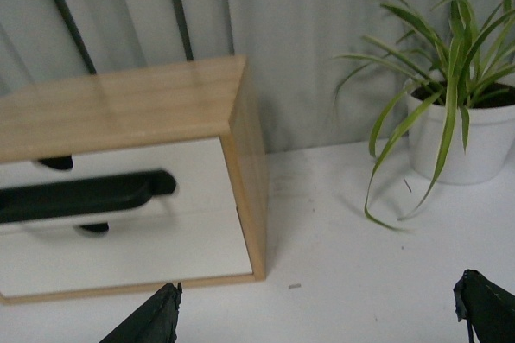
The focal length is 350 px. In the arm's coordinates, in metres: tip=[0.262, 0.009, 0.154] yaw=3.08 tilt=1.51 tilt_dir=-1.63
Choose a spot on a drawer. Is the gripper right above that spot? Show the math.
Drawer: pixel (200, 164)
Where the gripper would land: below the image
Gap right in the image ~ -0.087 m
Gap up in the image ~ 0.216 m
Image right, in the arm's axes = (cos(yaw), sin(yaw)) = (cos(3.08), sin(3.08)) = (-0.998, 0.062)
Image up, in the arm's axes = (-sin(yaw), cos(yaw)) = (-0.062, -0.998)
Move = gap right * image right + gap up * image up = -0.087 * (-0.998, 0.062) + 0.216 * (-0.062, -0.998) = (0.073, -0.221) m
New position = tip + move = (0.262, 0.009) + (0.073, -0.221) = (0.335, -0.212) m
Length of the move = sqrt(0.073**2 + (-0.221)**2) = 0.233 m
Lined up (within 0.02 m)? 0.233 >= 0.02, so no
